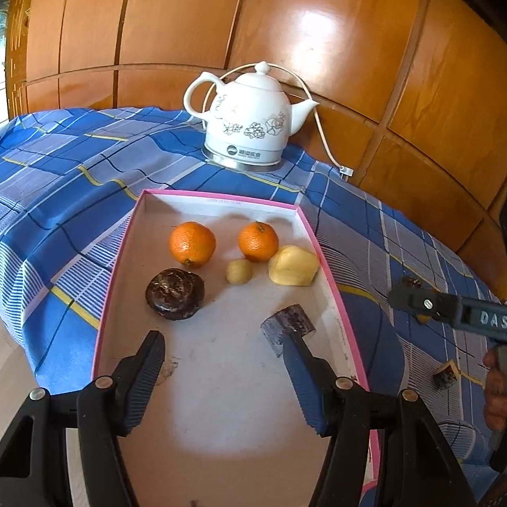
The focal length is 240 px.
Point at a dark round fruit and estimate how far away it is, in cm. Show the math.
Pixel: (174, 295)
Endpoints: (150, 281), (199, 306)
Size in pixels = √((199 - 150)² + (306 - 281)²) = 55 px
Physical size ≈ 4.3 cm
Depth = focal length × physical size / size in pixels = 240 × 4.3 / 55 = 18.8 cm
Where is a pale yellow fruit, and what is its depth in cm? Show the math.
Pixel: (293, 265)
Endpoints: (285, 285), (300, 248)
Size in pixels = √((300 - 285)² + (285 - 248)²) = 40 px
Physical size ≈ 3.9 cm
Depth = focal length × physical size / size in pixels = 240 × 3.9 / 40 = 23.4 cm
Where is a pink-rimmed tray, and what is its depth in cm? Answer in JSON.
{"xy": [224, 433], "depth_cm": 13.6}
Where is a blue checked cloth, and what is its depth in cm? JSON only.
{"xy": [41, 201], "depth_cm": 23.6}
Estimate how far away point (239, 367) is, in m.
0.171
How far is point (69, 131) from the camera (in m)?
0.448
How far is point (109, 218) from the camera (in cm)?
25.2
